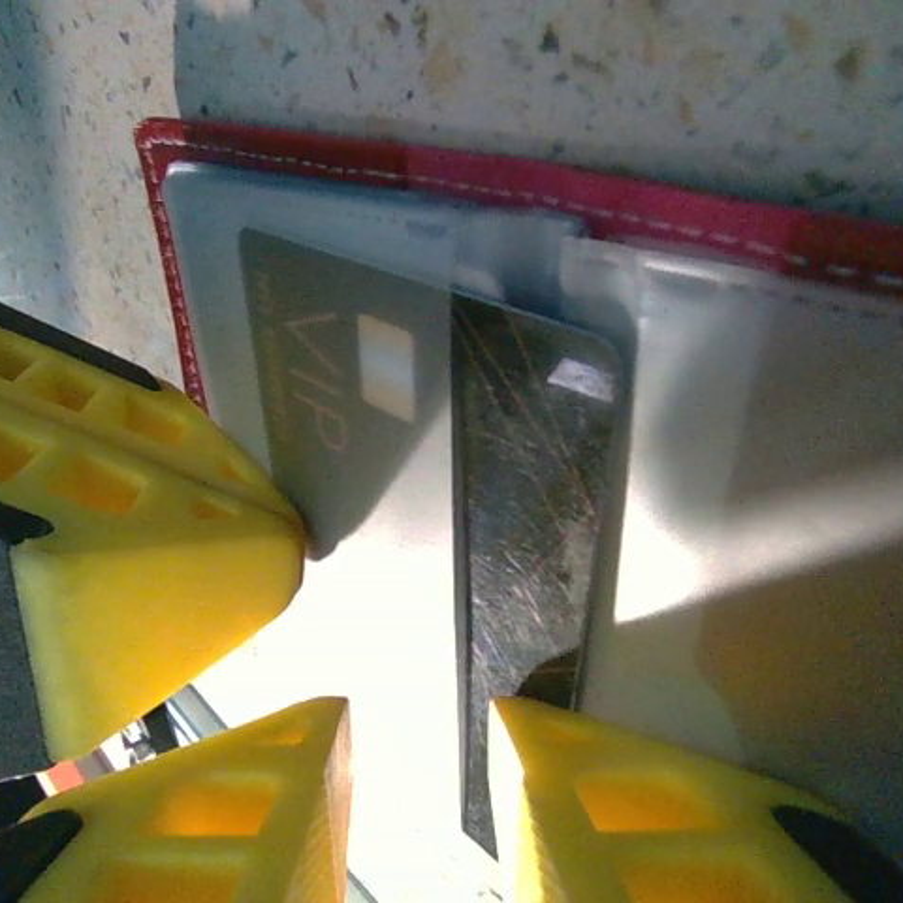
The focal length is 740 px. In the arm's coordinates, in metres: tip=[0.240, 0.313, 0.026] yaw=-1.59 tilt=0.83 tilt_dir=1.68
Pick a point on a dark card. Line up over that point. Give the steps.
Dark card: at (531, 490)
Where the gripper would land: (477, 689)
Error right in the image ≈ 0.006 m
Error up in the image ≈ 0.036 m
Image right, in the arm's axes = (cos(yaw), sin(yaw)) = (cos(-1.59), sin(-1.59)) = (-0.019, -1.000)
Image up, in the arm's axes = (-sin(yaw), cos(yaw)) = (1.000, -0.019)
Move = error right · image right + error up · image up = 0.006 · (-0.019, -1.000) + 0.036 · (1.000, -0.019) = (0.036, -0.007) m
Goal = tip + move = (0.240, 0.313) + (0.036, -0.007) = (0.276, 0.306) m
Distance to move = √(0.036² + (-0.007)²) = 0.037 m
Lined up before moving (within 0.02 m)? 0.037 ≥ 0.02, so no
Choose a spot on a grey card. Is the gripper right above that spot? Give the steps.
Grey card: at (324, 433)
Where the gripper would land: (477, 689)
Error right in the image ≈ -0.028 m
Error up in the image ≈ 0.029 m
Image right, in the arm's axes = (cos(yaw), sin(yaw)) = (cos(-1.59), sin(-1.59)) = (-0.019, -1.000)
Image up, in the arm's axes = (-sin(yaw), cos(yaw)) = (1.000, -0.019)
Move = error right · image right + error up · image up = -0.028 · (-0.019, -1.000) + 0.029 · (1.000, -0.019) = (0.030, 0.027) m
Goal = tip + move = (0.240, 0.313) + (0.030, 0.027) = (0.270, 0.340) m
Distance to move = √(0.030² + 0.027²) = 0.040 m
Lined up (within 0.02 m)? 0.040 ≥ 0.02, so no
